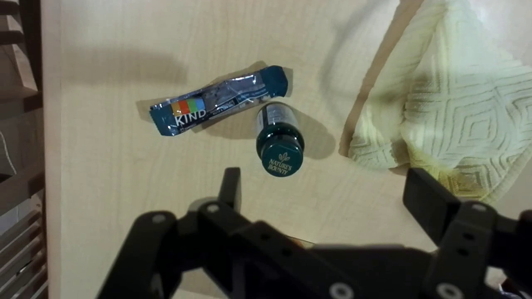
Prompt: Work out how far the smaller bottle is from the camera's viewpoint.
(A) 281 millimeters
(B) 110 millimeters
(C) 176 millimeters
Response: A

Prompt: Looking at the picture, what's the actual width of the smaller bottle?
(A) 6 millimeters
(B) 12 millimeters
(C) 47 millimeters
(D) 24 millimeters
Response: C

